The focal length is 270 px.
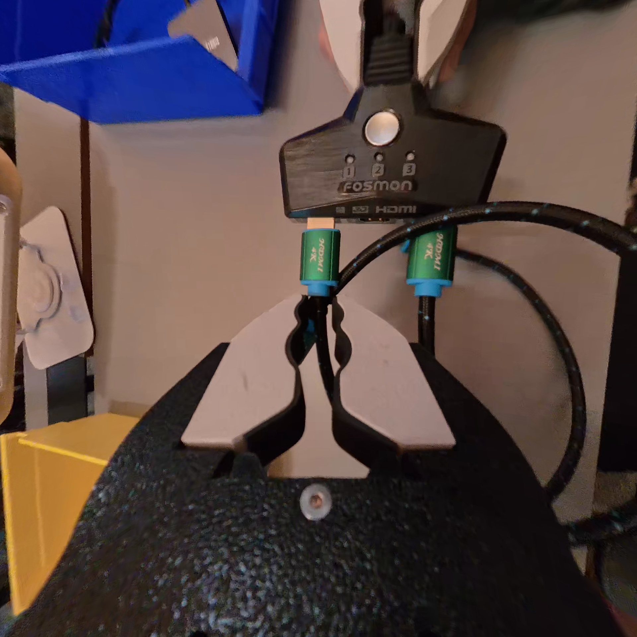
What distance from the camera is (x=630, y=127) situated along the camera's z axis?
0.623 feet

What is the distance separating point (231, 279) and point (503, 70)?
0.31m

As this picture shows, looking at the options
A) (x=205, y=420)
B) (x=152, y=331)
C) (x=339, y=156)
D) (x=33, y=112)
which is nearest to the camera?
(x=205, y=420)

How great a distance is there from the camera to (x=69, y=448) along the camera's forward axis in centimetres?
26.4

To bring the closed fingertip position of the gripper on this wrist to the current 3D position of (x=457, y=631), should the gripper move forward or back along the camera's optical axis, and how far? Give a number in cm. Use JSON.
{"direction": "back", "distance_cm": 10.7}

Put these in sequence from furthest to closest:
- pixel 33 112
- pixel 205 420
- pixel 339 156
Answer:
1. pixel 33 112
2. pixel 339 156
3. pixel 205 420

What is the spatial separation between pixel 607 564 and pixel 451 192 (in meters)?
0.33

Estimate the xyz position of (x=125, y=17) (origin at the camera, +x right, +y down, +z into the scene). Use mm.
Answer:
(-245, -381, 339)

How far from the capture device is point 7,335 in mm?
297

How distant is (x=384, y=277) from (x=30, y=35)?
0.48 m

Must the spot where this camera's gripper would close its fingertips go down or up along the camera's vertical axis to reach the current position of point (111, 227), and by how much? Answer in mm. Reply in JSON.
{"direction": "up", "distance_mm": 115}

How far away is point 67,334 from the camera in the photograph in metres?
0.41

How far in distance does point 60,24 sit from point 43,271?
31.4 cm

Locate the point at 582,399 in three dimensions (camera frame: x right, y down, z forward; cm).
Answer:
(19.3, 5.9, 19.6)

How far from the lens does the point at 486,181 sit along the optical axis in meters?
0.11

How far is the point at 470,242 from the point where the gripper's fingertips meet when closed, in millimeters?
164

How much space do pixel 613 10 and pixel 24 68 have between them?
49.0 cm

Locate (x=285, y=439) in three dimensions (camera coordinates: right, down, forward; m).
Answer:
(-0.009, 0.032, 0.072)

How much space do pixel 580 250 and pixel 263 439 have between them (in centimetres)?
26.5

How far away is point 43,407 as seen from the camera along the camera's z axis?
0.44 meters

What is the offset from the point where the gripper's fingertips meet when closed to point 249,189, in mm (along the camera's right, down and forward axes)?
(-75, -132, 152)

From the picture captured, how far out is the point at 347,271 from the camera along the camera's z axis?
13.3 centimetres

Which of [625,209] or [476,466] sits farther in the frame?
[625,209]

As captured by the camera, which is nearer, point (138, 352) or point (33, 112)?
point (138, 352)

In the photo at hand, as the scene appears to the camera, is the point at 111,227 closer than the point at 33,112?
Yes

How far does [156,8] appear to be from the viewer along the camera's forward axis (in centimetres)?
32.2

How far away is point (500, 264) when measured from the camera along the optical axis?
0.21 metres
